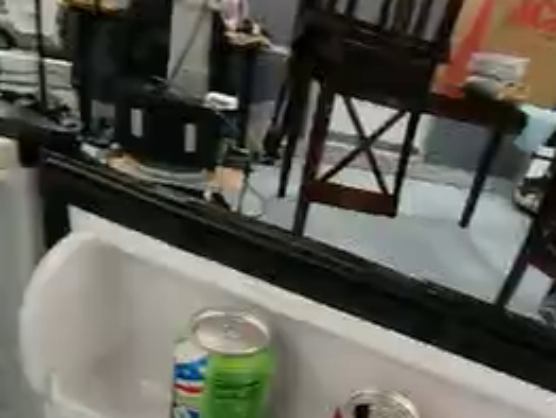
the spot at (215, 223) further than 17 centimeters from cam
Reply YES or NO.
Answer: YES
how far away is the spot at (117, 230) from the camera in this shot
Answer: 37.7 centimeters
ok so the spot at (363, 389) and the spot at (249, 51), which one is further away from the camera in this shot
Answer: the spot at (249, 51)
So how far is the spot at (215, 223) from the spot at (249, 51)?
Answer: 282.9 centimeters
